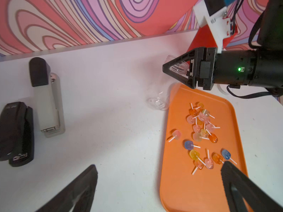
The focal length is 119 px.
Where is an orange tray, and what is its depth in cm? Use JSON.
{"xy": [195, 189], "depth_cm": 25.6}
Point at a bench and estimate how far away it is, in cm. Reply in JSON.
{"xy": [112, 119], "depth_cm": 28.3}
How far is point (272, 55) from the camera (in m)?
0.178
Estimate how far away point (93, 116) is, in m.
0.275
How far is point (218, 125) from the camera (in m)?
0.353
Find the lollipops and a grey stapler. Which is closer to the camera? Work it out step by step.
Lollipops: pixel (202, 132), depth ≈ 32.2 cm
Grey stapler: pixel (47, 110), depth ≈ 21.8 cm
Comparison: 21.8 < 32.2
Closer: grey stapler
